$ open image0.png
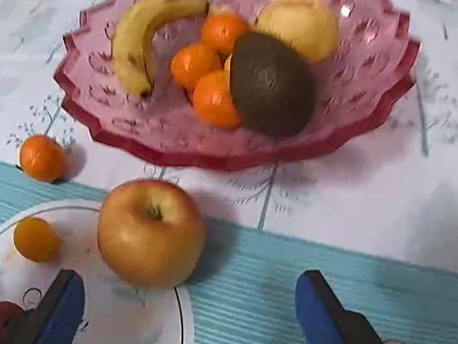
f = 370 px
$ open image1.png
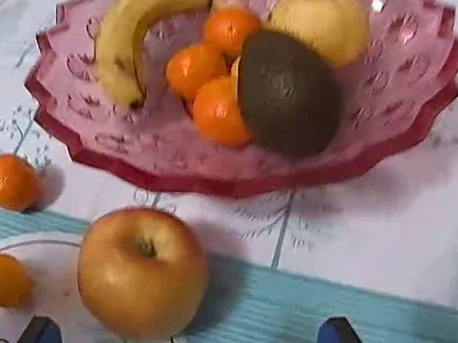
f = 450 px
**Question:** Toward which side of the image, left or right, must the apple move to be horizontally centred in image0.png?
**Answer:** right

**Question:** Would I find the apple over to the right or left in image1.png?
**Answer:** left

